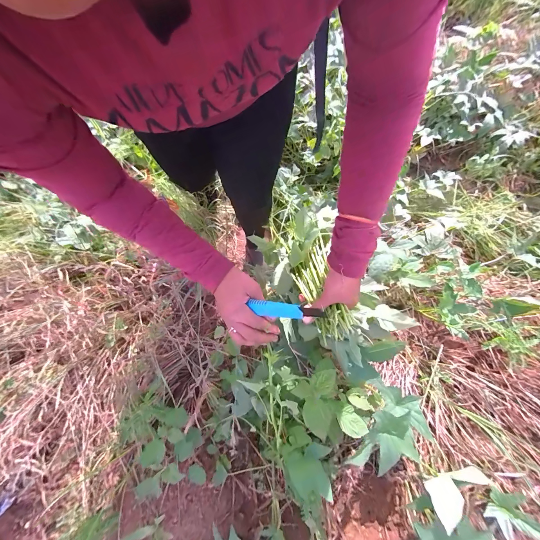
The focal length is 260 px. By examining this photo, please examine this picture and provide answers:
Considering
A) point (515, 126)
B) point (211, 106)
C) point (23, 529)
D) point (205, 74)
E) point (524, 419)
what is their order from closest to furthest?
point (205, 74)
point (211, 106)
point (524, 419)
point (23, 529)
point (515, 126)

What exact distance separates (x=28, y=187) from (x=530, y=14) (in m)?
2.424

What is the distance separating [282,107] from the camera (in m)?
0.544

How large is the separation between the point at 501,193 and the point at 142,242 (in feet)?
4.571

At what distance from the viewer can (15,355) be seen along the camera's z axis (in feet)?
2.604

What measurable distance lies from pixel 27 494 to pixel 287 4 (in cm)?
102.5

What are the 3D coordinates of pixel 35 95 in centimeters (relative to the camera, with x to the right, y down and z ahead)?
(-18.0, -13.4, 19.7)

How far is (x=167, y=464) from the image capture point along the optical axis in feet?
1.626

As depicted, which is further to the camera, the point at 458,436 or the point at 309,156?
the point at 309,156

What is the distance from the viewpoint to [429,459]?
0.566 meters

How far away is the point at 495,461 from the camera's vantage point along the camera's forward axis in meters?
0.533

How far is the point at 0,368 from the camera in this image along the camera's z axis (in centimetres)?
68.7

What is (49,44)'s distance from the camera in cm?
17.0

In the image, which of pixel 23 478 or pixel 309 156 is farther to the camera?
pixel 309 156

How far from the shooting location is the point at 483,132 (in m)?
1.108

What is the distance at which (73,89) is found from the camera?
0.209 metres

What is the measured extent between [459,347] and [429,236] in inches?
13.70

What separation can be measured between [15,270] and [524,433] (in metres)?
1.489

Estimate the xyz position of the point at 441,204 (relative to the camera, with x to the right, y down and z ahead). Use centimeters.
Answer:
(72.6, -27.6, 108.7)

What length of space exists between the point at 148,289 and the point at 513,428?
1.070m

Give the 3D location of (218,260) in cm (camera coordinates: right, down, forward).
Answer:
(-8.8, -1.7, 43.3)

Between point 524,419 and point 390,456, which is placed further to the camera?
point 524,419

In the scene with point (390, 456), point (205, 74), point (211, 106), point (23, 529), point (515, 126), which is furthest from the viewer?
point (515, 126)
